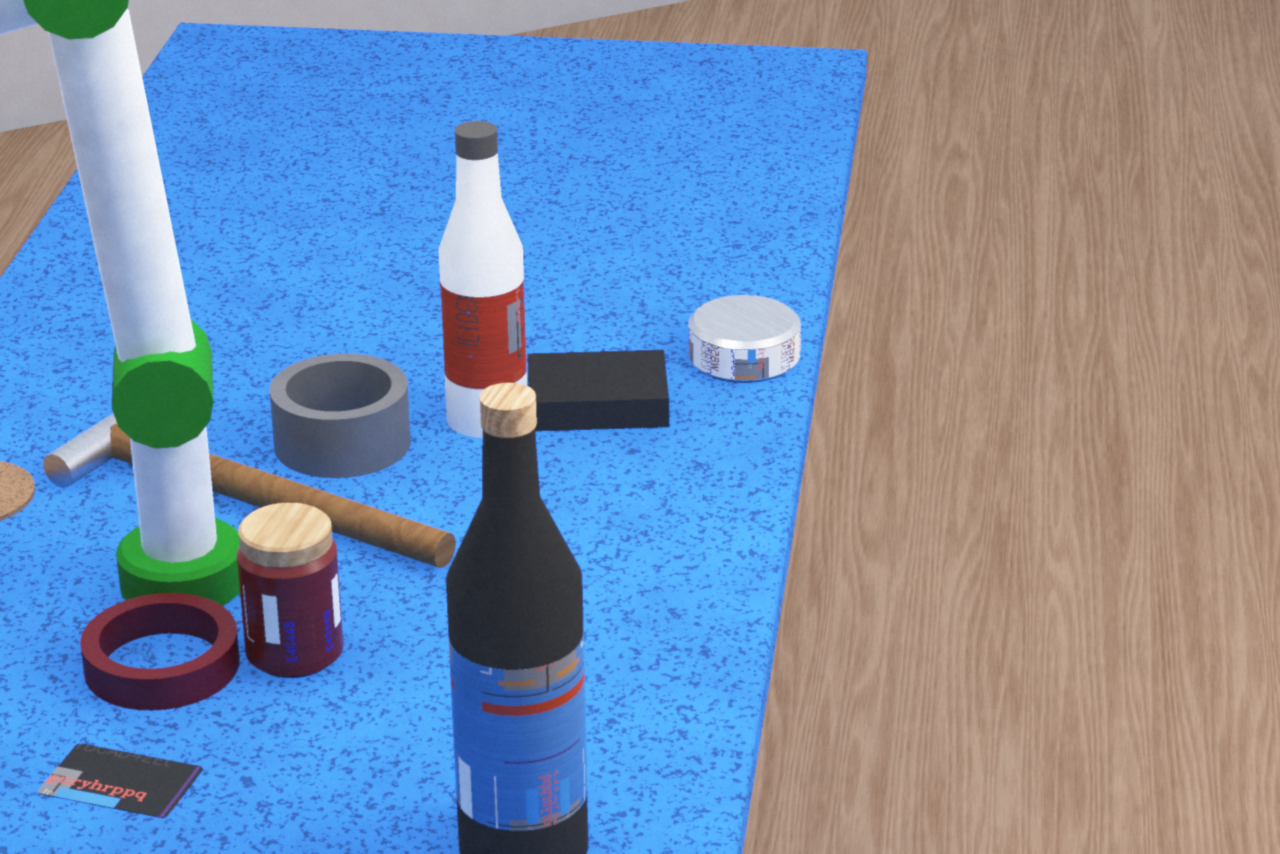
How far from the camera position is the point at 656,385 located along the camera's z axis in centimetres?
217.3

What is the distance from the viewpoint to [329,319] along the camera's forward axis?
2.325m

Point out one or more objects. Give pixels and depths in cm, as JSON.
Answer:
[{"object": "card", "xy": [121, 780], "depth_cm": 179.7}, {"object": "can", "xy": [744, 338], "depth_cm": 221.6}]

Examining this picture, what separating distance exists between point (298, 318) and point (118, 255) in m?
0.493

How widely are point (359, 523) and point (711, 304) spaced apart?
0.382m

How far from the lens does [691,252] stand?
242.3 cm

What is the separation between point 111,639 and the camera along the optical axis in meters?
1.915

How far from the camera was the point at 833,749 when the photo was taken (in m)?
3.072

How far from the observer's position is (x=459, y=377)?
214.1 cm

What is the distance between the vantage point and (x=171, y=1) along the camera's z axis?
14.772 ft

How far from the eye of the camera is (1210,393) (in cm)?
372.7

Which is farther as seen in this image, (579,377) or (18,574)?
(579,377)

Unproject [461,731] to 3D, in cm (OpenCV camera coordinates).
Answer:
(-10.1, 17.2, 167.2)

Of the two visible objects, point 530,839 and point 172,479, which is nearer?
point 530,839

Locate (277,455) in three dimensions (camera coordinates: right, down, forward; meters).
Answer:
(-0.261, 0.021, 2.135)

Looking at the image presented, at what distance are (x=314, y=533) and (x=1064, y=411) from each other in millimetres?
1977

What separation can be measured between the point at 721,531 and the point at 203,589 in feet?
1.174

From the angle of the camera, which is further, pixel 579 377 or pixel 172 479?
pixel 579 377
